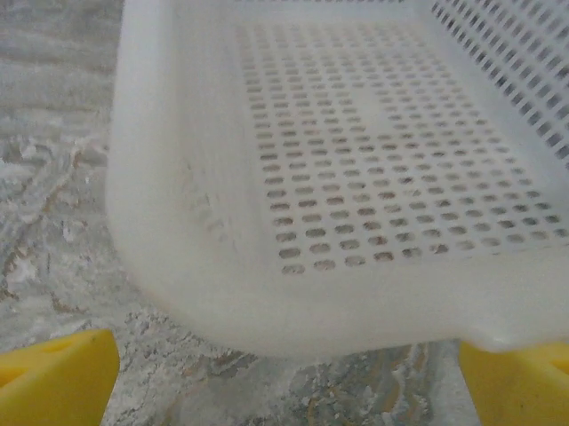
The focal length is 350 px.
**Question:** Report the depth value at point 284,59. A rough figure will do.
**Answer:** Around 275 millimeters.

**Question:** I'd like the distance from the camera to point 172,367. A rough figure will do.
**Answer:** Around 145 millimeters.

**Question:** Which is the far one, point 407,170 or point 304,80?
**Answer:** Point 304,80.

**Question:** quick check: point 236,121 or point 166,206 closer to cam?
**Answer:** Point 166,206.

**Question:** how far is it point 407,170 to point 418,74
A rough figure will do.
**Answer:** Around 112 millimeters.

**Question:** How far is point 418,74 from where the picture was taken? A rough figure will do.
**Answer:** Around 280 millimeters.

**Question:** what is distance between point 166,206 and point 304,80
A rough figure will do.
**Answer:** Around 222 millimeters.

